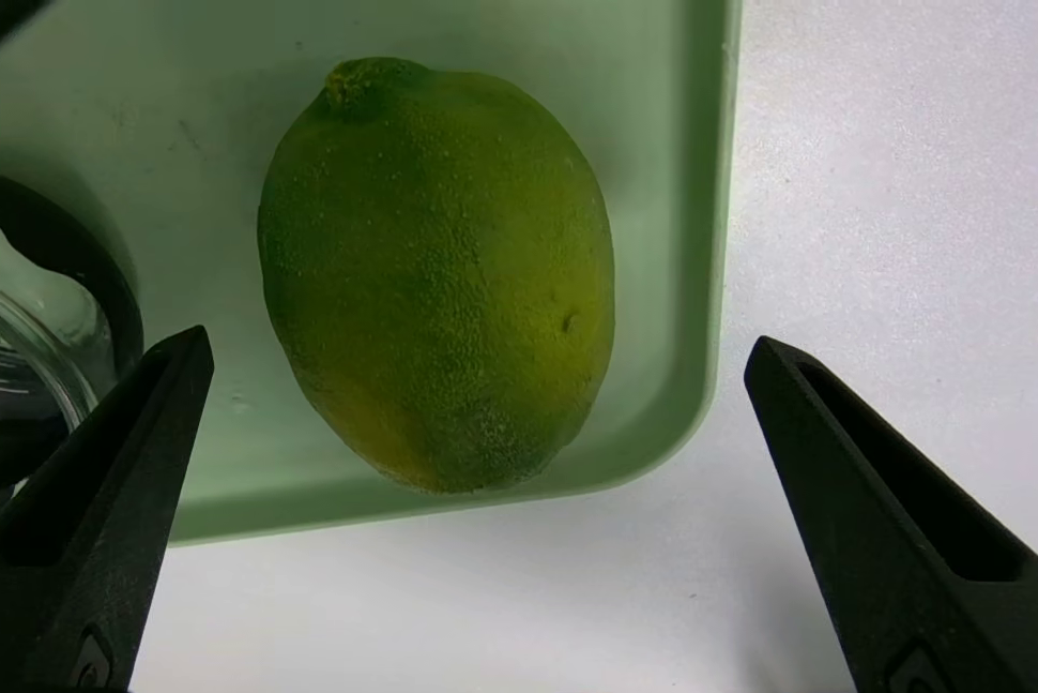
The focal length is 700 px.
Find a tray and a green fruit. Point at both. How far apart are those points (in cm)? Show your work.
Tray: at (392, 517), depth ≈ 20.9 cm
Green fruit: at (439, 277), depth ≈ 10.0 cm
Gap in the image plane ≈ 5.6 cm
Depth gap = 20.9 - 10.0 = 10.9 cm
Distance = √(gap in the image plane² + depth gap²) = √(5.6² + 10.9²) = 12.3 cm
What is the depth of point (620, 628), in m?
0.261
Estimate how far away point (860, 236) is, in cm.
16.1
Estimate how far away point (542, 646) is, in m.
0.269
